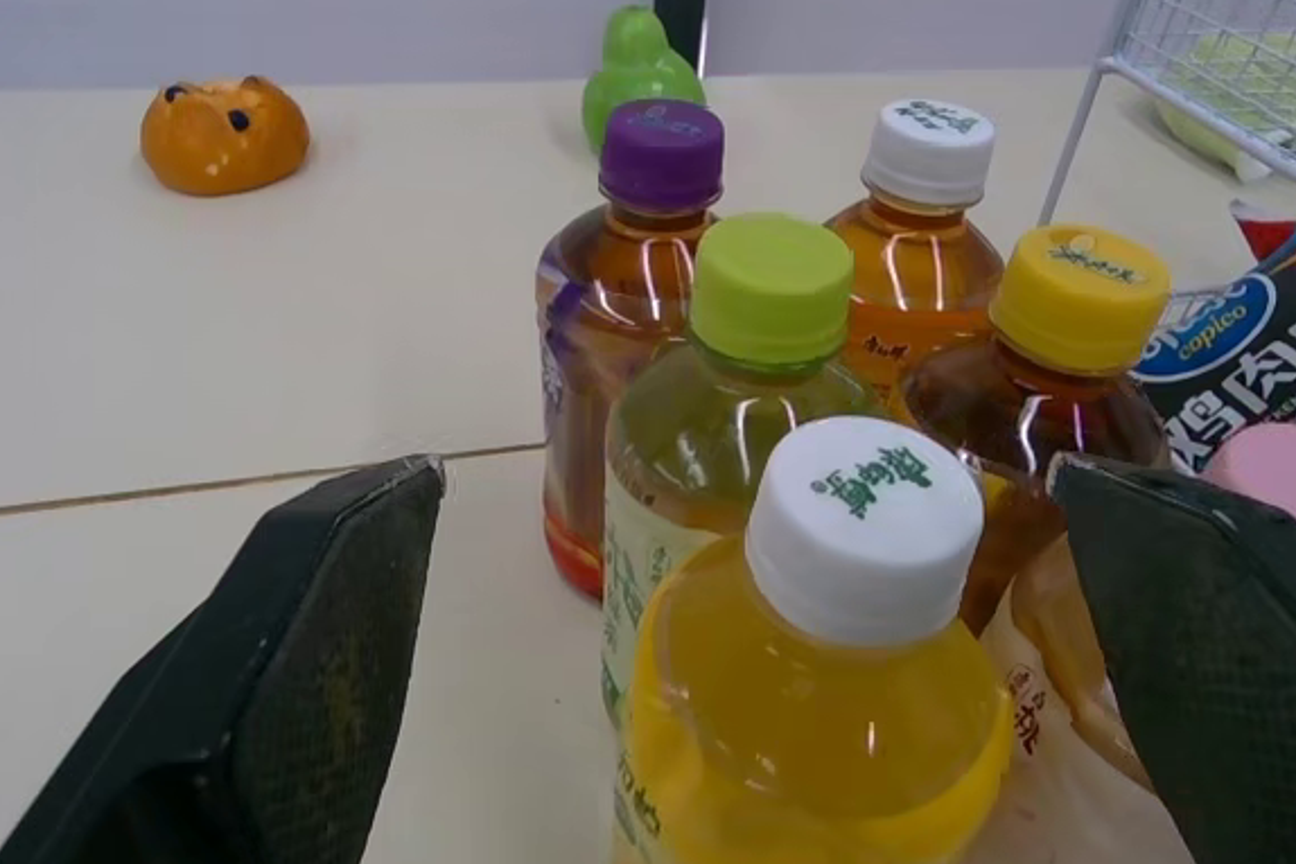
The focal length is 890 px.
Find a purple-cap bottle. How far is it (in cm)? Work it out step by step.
Location: (662, 154)
Endpoints: (601, 155), (723, 155)
Span in the image = 723 - 601 = 122 px
Physical span ≈ 2.9 cm
Distance from the camera = focal length × physical span / span in the image = 890 × 2.9 / 122 = 21.2 cm
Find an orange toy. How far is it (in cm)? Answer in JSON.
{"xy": [222, 136], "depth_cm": 46.1}
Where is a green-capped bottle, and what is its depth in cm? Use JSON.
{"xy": [698, 425], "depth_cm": 17.2}
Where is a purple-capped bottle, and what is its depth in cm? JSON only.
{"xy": [613, 278], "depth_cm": 22.0}
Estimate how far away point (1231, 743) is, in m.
0.071
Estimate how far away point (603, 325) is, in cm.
22.1
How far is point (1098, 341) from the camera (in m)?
0.165
